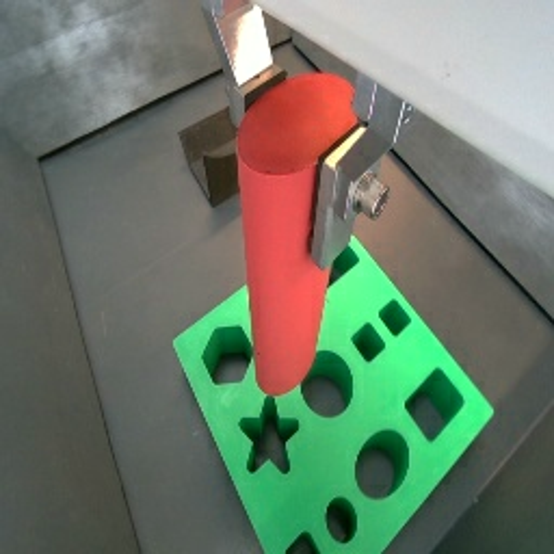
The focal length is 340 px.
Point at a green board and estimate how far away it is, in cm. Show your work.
Position in the image: (347, 475)
Edge pixels: (234, 479), (427, 329)
Span in pixels = sqrt((427 - 234)^2 + (479 - 329)^2) = 244 px
Actual span ≈ 22.6 cm
Depth = focal length * actual span / span in pixels = 340 * 22.6 / 244 = 31.5 cm
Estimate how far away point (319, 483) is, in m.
0.295
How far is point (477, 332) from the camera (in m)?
0.408
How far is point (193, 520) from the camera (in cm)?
32.9
